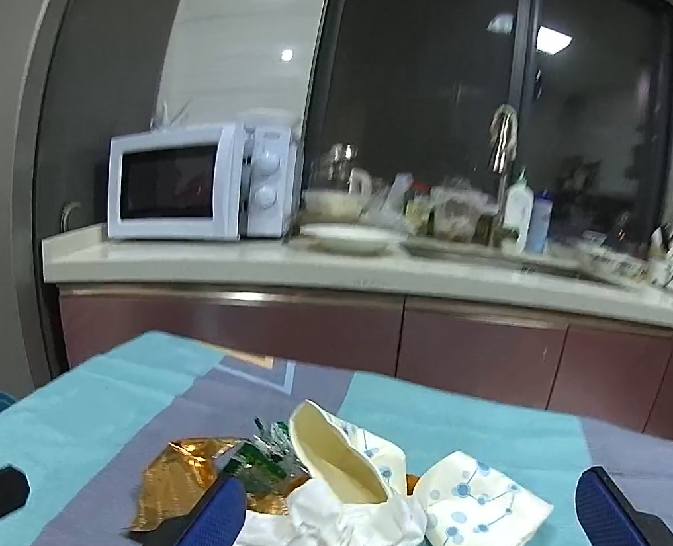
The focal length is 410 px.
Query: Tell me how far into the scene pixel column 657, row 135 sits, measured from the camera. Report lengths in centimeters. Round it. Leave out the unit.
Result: 135
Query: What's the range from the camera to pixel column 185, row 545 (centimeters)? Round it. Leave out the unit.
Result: 7
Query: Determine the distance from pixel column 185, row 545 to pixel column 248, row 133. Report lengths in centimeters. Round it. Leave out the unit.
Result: 89
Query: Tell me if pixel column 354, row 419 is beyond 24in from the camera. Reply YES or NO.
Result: NO
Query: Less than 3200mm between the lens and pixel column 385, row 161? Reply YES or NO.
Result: YES
